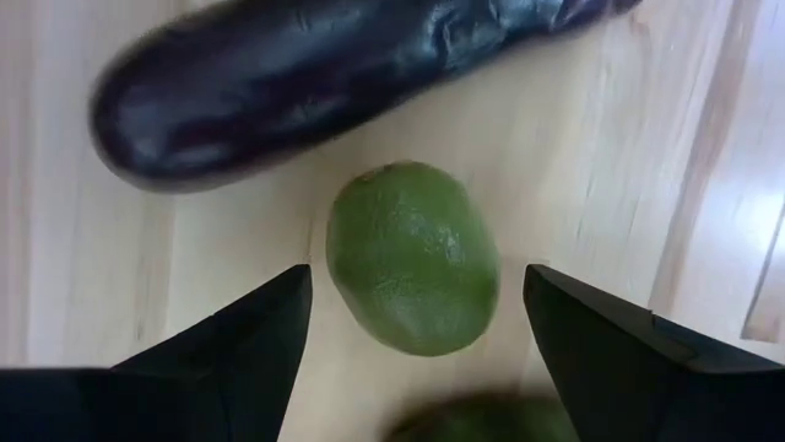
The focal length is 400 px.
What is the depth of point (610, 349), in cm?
7.3
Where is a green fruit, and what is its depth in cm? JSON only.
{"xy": [413, 259], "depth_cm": 10.0}
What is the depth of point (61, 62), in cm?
12.3
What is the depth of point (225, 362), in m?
0.061
